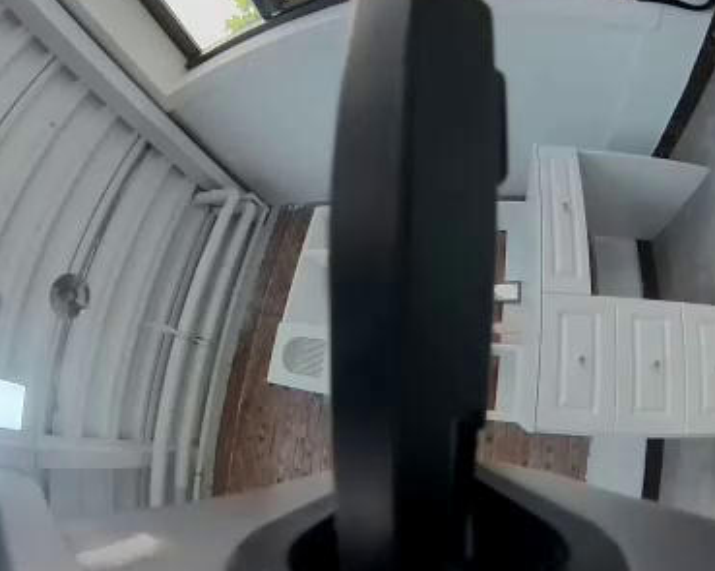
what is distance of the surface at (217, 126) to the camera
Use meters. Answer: 1.685 meters
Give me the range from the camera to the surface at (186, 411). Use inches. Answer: 62.7 inches
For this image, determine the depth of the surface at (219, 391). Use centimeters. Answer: 183.2 centimeters
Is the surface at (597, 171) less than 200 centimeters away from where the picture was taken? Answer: yes
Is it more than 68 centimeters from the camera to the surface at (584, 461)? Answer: yes
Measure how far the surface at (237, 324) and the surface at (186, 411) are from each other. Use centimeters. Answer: 63.5 centimeters
